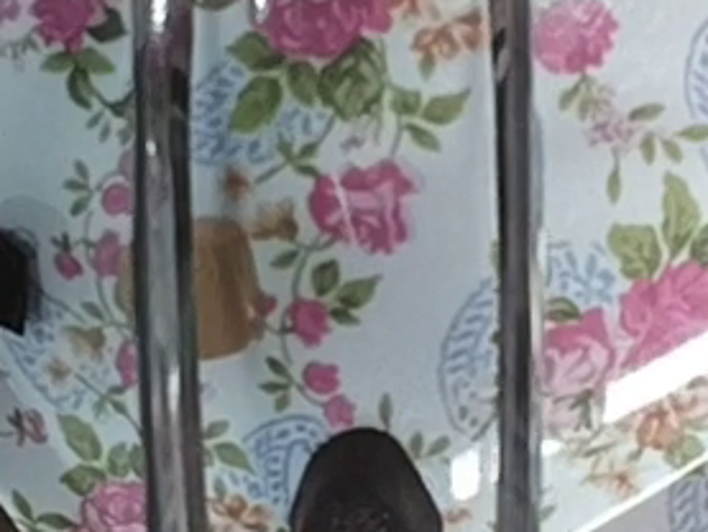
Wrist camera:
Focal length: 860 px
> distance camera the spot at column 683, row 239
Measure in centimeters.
15.2 centimeters
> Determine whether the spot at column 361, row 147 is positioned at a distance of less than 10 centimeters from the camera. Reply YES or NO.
NO
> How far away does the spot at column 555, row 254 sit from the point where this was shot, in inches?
6.1 inches
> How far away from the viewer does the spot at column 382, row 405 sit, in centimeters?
16.6 centimeters
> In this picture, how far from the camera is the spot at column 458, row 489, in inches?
6.6 inches
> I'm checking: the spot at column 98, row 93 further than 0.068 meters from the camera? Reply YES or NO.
YES
